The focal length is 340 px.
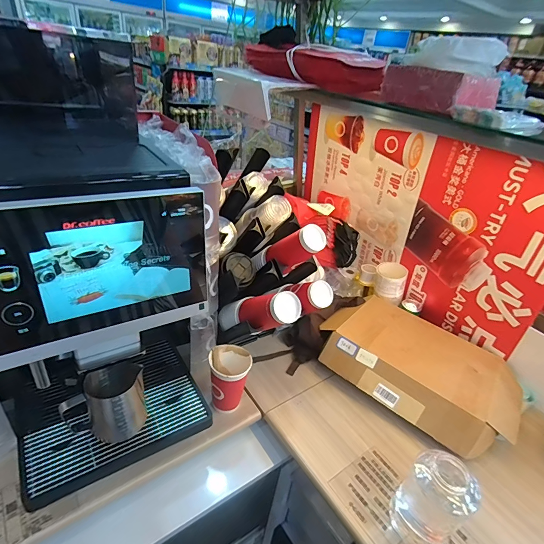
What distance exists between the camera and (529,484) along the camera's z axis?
685mm

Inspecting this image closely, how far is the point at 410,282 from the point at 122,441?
2.703 feet

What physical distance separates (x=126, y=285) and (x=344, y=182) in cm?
85.1

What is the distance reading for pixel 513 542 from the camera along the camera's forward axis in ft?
1.951

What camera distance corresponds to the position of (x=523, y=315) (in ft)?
2.555

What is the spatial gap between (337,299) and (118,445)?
0.674 meters

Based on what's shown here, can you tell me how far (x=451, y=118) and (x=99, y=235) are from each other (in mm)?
544

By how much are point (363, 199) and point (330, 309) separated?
35.6 cm

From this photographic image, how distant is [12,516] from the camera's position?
0.540 meters

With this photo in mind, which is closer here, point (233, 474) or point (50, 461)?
point (50, 461)

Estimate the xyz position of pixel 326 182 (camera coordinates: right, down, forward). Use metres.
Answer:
(0.186, -0.303, 1.161)

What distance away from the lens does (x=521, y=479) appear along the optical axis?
69.3cm

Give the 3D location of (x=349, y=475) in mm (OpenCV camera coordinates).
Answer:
(149, 390, 655)

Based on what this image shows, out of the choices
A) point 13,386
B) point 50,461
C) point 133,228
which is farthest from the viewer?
point 13,386

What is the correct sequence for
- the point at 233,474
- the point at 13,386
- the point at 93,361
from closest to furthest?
1. the point at 93,361
2. the point at 13,386
3. the point at 233,474

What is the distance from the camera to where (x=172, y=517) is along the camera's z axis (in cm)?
64.4

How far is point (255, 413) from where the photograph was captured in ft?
2.451

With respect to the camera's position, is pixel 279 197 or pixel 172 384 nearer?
pixel 172 384

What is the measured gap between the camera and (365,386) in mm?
780

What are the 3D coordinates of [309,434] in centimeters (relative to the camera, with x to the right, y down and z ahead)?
(7.8, 33.9, 71.3)

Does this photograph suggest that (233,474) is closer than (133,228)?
No

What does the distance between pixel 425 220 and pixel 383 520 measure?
0.677 m

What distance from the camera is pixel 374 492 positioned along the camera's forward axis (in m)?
0.635
